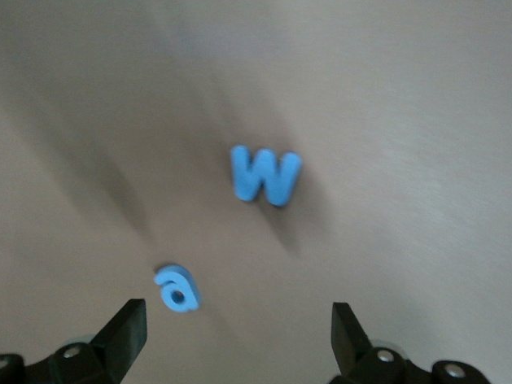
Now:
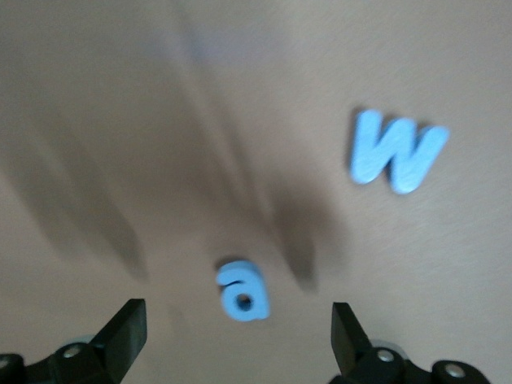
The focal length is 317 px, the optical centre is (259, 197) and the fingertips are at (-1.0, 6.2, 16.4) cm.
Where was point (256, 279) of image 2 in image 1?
[183, 279]
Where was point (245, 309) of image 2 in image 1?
[179, 302]
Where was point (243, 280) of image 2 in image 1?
[176, 281]
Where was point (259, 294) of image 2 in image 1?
[189, 292]
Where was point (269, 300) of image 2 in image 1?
[197, 296]
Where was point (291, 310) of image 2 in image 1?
[216, 302]
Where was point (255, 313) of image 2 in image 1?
[186, 306]
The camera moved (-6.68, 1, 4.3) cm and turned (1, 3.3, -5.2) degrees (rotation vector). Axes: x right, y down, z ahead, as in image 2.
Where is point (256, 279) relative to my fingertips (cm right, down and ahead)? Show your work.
Match in image 1: (183, 279)
Lens distortion: small
Without the rotation = (183, 279) rotated by (-1, -3.3, 5.2) degrees = (155, 278)
Disparity in x = 155 - 256 = -101 px
Pixels from centre = 155 - 259 = -104 px
Depth = (focal length * move right - pixels from centre * move ahead) / disparity = (317 * (-6.68) - (-104) * 4.3) / (-101) = (-2117.56 - (-447.2)) / (-101) = -1670.36 / (-101) = 16.5 cm
Right of the camera = (x - centre x) * depth / focal length = (256 - 259) * 16.5 / 317 = -0.2 cm
Down from the camera = (y - centre y) * depth / focal length = (279 - 197) * 16.5 / 317 = 4.3 cm
Offset = (right, down, depth) - fingertips = (-0.2, 4.3, 16.5) - (-1.0, 6.2, 16.4) = (0.8, -1.9, 0.1) cm
Between the fingers? no
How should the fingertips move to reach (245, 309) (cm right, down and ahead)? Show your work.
Match in image 1: (179, 302)
Lens distortion: small
Without the rotation = (179, 302) rotated by (-1, -3.3, 5.2) degrees = (149, 301)
Disparity in x = 149 - 245 = -96 px
Pixels from centre = 149 - 259 = -110 px
Depth = (focal length * move right - pixels from centre * move ahead) / disparity = (317 * (-6.68) - (-110) * 4.3) / (-96) = (-2117.56 - (-473)) / (-96) = -1644.56 / (-96) = 17.1 cm
Right of the camera = (x - centre x) * depth / focal length = (245 - 259) * 17.1 / 317 = -0.8 cm
Down from the camera = (y - centre y) * depth / focal length = (309 - 197) * 17.1 / 317 = 6.0 cm
Offset = (right, down, depth) - fingertips = (-0.8, 6.0, 17.1) - (-1.0, 6.2, 16.4) = (0.2, -0.2, 0.7) cm
Between the fingers? maybe
